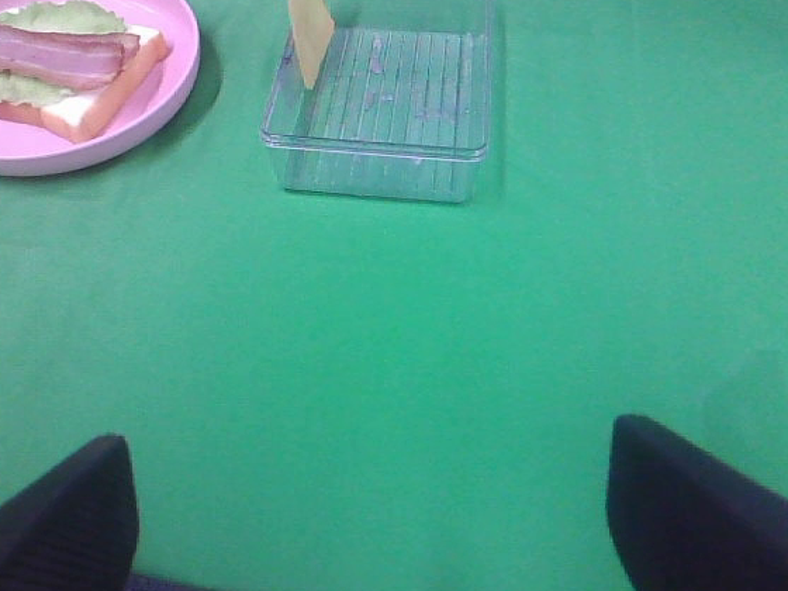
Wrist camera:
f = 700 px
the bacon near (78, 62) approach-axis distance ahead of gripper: 40.0 centimeters
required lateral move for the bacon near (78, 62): Left
